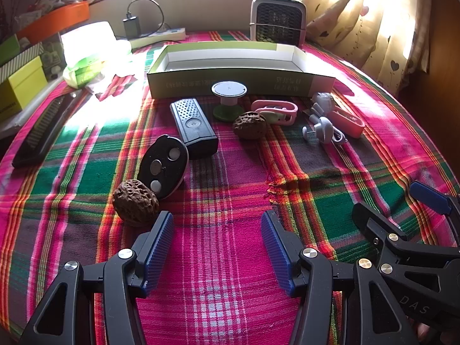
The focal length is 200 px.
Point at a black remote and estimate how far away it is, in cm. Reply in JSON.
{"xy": [199, 138], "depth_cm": 14.7}
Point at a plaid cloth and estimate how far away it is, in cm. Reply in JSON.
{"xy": [218, 304], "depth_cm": 8.9}
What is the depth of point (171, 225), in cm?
11.4
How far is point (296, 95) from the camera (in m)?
0.23
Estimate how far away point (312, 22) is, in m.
0.46
